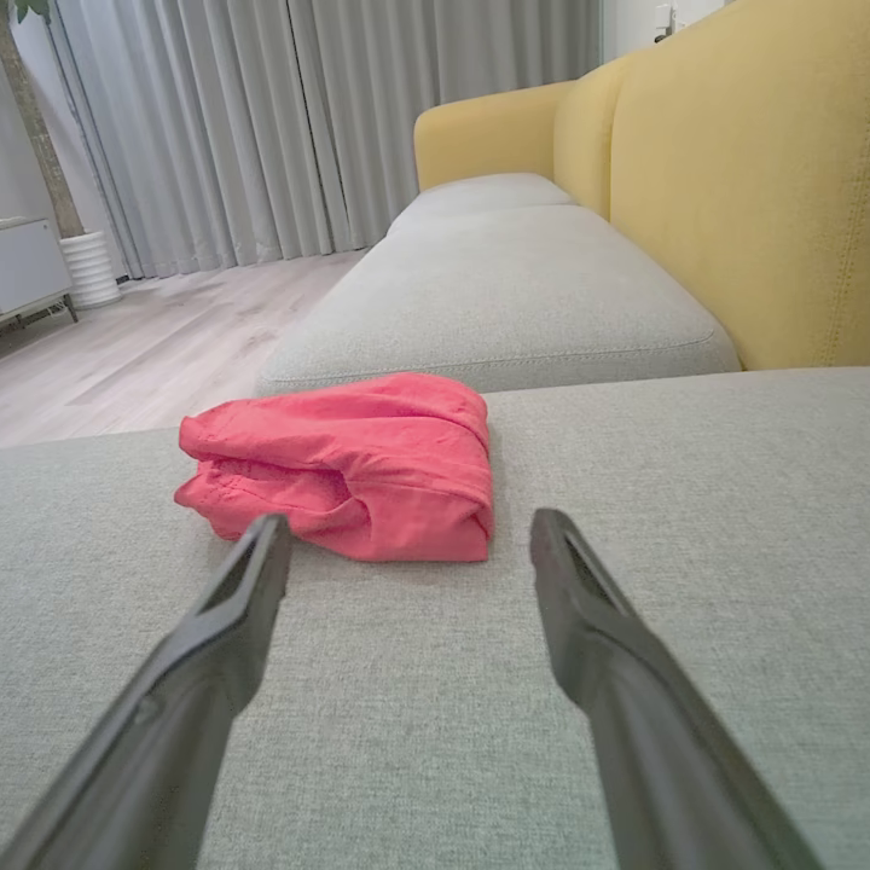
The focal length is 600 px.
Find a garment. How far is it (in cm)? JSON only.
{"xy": [355, 457], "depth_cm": 26.6}
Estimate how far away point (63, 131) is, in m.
3.393
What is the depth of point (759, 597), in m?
0.229
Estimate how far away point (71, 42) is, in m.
3.243
